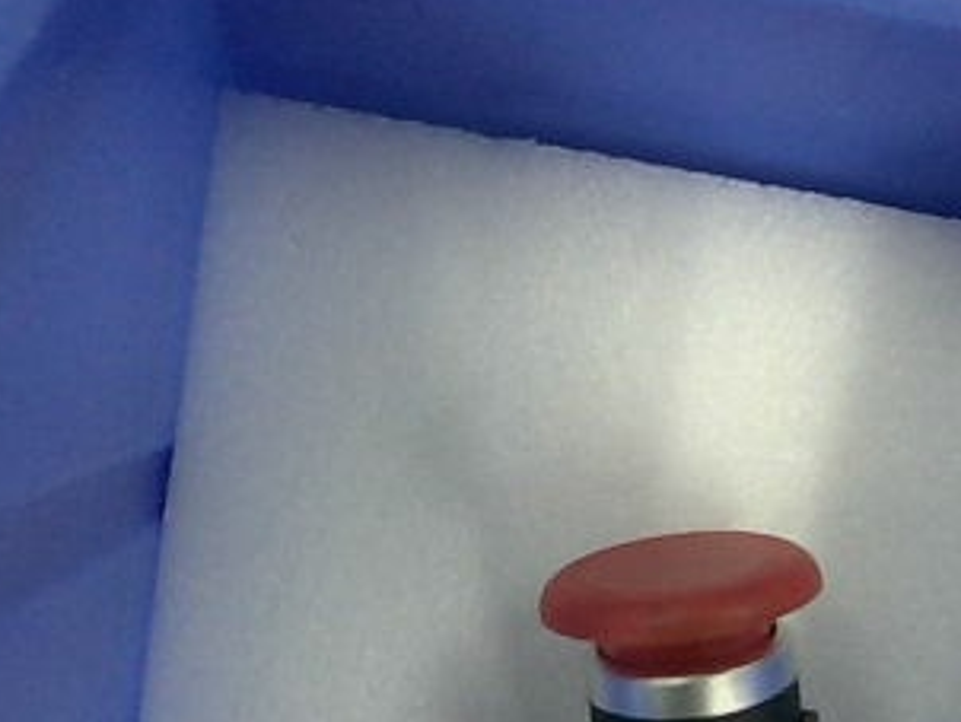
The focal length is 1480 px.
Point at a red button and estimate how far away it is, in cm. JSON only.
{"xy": [669, 605], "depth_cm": 19.1}
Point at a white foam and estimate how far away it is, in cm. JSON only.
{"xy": [488, 357], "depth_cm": 22.1}
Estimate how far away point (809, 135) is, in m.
0.207
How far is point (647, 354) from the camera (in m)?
0.222
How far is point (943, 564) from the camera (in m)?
0.227
